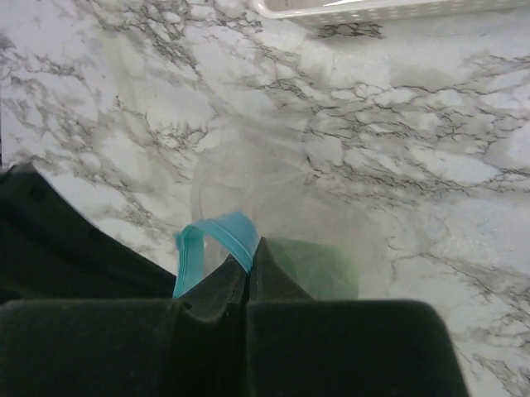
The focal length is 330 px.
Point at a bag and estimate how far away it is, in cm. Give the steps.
Position in the image: (325, 244)
Opposite edges: (198, 163), (377, 277)
Span in the image = √((377 − 198)² + (277 − 163)²) = 212 px
Actual span ≈ 25.6 cm
Depth = focal length × actual span ÷ span in the image = 330 × 25.6 ÷ 212 = 39.8 cm
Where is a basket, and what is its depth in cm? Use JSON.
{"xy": [308, 12], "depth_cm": 24.1}
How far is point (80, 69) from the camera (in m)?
0.451
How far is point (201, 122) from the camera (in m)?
0.398
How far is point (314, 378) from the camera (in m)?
0.029
